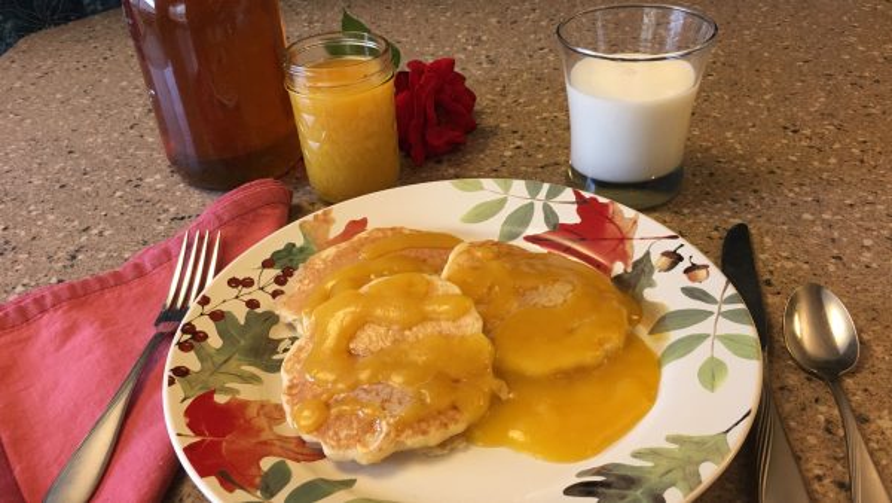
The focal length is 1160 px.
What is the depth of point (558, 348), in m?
0.518
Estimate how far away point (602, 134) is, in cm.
65.2
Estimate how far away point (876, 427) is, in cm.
51.4
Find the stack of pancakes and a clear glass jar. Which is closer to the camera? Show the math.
Stack of pancakes: at (421, 335), depth ≈ 51.8 cm
Clear glass jar: at (345, 112), depth ≈ 66.2 cm
Depths: 51.8 < 66.2
Answer: stack of pancakes
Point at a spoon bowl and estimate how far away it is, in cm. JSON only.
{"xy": [819, 332], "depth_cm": 55.2}
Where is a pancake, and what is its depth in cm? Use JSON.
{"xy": [388, 368], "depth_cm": 50.6}
